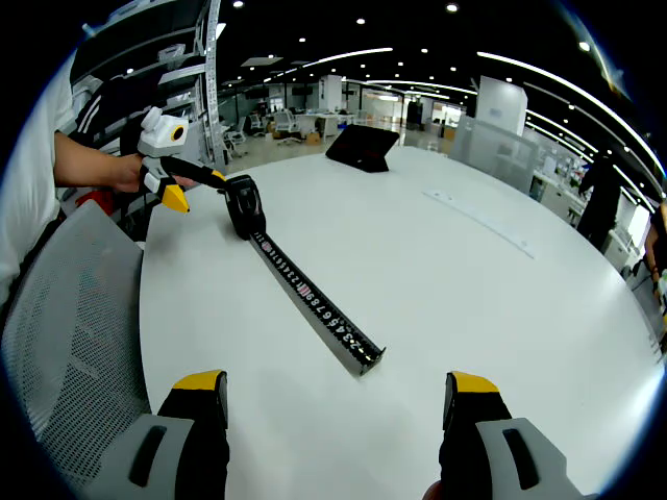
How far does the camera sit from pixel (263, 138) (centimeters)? 426.3cm
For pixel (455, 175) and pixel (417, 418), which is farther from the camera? pixel (455, 175)
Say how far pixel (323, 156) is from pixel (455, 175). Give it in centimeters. 43.4cm
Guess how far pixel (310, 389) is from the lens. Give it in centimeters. 15.6cm
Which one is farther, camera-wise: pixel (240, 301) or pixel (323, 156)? pixel (323, 156)
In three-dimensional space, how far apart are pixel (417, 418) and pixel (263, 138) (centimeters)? 541.2cm
